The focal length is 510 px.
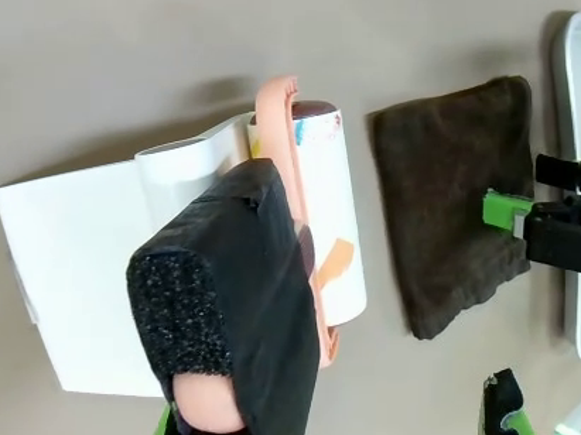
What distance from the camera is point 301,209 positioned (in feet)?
0.694

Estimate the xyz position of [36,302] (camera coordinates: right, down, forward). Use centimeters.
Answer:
(-11.5, 3.8, 21.0)

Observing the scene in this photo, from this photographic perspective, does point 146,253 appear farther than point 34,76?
No

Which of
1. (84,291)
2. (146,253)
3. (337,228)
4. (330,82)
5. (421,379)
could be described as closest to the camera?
(146,253)

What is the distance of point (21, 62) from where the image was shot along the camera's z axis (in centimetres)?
20.0

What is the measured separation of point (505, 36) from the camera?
37.2 cm

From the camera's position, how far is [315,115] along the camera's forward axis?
219 millimetres

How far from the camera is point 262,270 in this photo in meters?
0.130

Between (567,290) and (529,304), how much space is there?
63 mm

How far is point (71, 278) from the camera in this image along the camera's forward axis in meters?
0.198

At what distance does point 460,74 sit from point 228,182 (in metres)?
0.259

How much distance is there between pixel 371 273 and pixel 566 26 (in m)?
0.290

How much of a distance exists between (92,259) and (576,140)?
39.7 cm

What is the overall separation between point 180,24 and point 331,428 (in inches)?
10.49

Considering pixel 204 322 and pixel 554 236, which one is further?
pixel 554 236

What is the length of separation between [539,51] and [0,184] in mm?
420

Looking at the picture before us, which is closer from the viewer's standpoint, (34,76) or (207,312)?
(207,312)

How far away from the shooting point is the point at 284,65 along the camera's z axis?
27.1cm

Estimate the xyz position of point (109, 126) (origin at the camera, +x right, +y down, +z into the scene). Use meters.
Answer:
(-0.084, -0.043, 0.226)

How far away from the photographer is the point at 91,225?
0.615 feet

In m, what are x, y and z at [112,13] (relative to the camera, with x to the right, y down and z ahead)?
(-0.083, -0.096, 0.218)

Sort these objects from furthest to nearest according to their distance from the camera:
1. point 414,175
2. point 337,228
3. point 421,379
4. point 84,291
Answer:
point 421,379, point 414,175, point 337,228, point 84,291

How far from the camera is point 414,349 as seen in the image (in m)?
0.358
